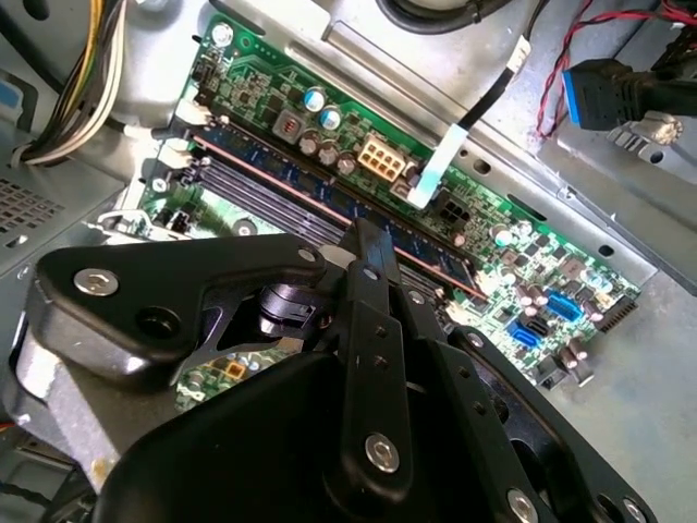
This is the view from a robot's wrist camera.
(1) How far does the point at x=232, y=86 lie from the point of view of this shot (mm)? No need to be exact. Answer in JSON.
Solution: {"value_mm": 179}
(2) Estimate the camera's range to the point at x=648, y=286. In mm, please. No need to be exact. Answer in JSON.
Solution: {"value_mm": 230}
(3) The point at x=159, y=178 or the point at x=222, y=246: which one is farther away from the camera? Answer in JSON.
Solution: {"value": "point at x=159, y=178"}
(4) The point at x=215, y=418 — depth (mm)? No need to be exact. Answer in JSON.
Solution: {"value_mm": 63}
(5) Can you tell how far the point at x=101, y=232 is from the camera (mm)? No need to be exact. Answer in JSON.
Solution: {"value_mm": 190}
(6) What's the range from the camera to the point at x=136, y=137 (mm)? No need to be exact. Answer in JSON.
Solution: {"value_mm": 189}
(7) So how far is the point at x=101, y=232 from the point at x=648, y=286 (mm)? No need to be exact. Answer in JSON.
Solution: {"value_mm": 276}
